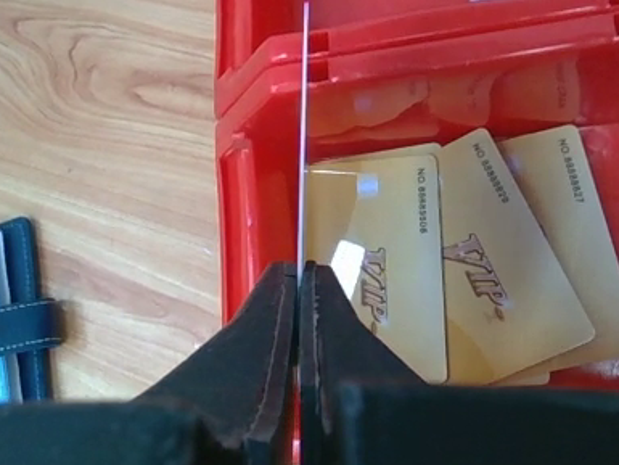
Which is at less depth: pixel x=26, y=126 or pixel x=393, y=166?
pixel x=393, y=166
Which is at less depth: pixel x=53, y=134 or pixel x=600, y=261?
pixel x=600, y=261
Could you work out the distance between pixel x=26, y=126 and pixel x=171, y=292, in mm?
118mm
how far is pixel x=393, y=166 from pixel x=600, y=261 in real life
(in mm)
82mm
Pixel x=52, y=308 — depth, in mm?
308mm
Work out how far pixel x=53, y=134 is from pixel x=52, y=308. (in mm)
86mm
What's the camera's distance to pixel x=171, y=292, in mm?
302mm
